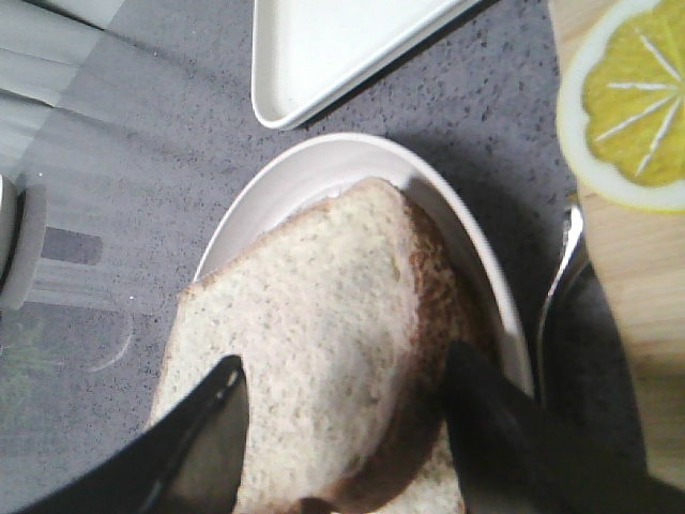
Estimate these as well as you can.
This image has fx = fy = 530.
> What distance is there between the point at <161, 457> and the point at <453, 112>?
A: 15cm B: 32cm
A
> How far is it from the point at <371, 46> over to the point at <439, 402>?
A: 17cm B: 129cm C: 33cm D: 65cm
A
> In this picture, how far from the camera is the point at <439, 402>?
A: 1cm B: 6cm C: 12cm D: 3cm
C
